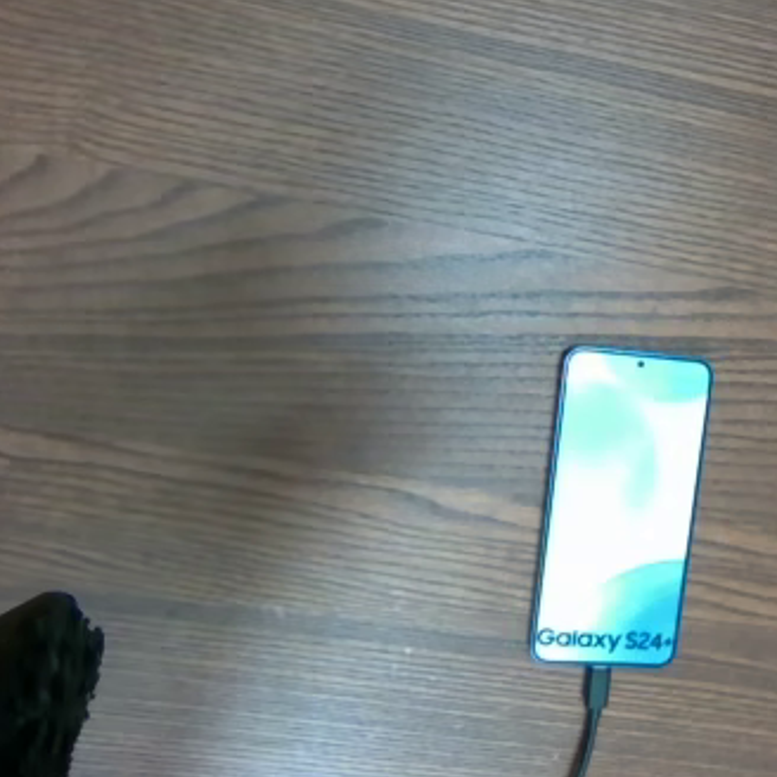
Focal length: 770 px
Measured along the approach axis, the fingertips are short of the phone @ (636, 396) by 0.259 metres.
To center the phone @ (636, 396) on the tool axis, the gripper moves 0.082 metres to the right and 0.106 metres down.
